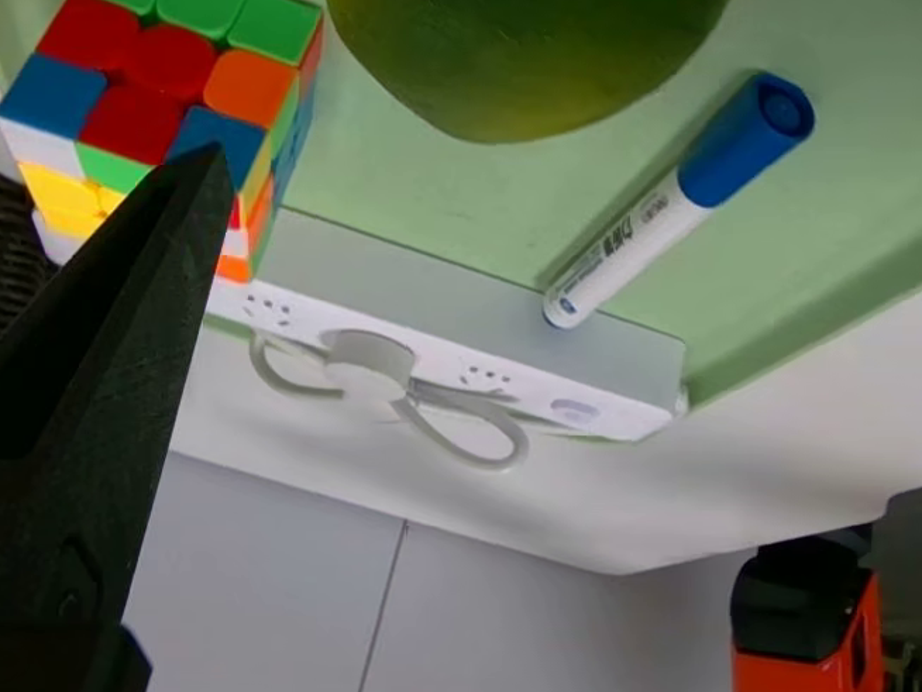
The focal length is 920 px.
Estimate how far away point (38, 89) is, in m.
0.199
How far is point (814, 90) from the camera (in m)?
0.214
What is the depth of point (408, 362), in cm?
33.3
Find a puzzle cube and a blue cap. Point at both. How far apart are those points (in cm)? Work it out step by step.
Puzzle cube: pixel (174, 61), depth: about 20.9 cm
Blue cap: pixel (761, 124), depth: about 20.8 cm
Gap in the image plane: about 13.5 cm
Depth gap = 20.9 - 20.8 = 0.1 cm
Total distance = sqrt(gap in the image plane^2 + depth gap^2) = sqrt(13.5^2 + 0.1^2) = 13.5 cm
